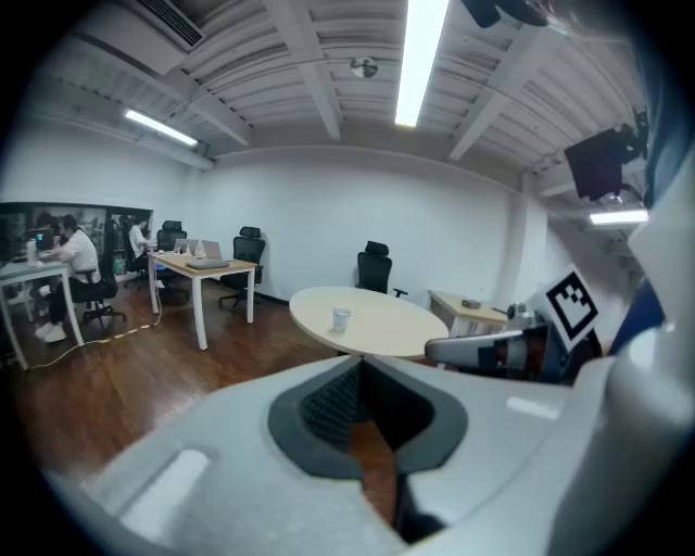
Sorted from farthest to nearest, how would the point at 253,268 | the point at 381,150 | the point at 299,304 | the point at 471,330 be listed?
the point at 471,330 > the point at 381,150 > the point at 253,268 > the point at 299,304

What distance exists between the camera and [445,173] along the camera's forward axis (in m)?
1.809

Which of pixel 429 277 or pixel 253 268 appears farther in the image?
pixel 429 277

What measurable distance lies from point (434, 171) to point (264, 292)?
306.3 centimetres

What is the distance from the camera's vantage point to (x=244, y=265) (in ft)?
4.877

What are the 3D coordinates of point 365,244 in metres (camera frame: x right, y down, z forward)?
(0.176, -0.426, 2.110)

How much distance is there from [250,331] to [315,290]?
1.027 metres

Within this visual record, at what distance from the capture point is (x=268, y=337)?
1.546 m

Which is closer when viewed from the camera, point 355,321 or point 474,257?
point 355,321

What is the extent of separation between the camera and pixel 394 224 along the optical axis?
202.1cm

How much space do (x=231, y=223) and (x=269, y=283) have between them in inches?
49.00

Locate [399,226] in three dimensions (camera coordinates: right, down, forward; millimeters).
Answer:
(607, -659, 2019)

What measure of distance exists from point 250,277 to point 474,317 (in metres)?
2.207

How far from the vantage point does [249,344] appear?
1.344m

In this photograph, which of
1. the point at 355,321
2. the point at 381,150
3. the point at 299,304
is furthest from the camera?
the point at 381,150

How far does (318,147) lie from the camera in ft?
6.199

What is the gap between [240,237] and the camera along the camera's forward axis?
2098mm

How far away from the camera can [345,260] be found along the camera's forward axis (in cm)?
217.3

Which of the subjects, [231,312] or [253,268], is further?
[231,312]

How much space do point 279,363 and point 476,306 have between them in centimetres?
189.5

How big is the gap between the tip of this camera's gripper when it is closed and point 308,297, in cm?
94.4

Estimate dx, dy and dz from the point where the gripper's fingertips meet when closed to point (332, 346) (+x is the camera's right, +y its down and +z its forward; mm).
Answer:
(-77, 199, 454)

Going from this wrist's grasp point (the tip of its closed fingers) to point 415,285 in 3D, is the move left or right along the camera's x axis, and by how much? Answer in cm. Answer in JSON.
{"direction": "right", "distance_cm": 84.0}

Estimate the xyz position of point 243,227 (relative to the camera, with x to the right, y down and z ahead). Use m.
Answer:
(-1.593, -0.737, 2.107)

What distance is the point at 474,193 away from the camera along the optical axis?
179.8 centimetres

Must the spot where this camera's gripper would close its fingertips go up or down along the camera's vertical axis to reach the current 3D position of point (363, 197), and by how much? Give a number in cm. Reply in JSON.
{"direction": "up", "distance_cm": 110.5}

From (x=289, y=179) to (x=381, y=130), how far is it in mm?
1445
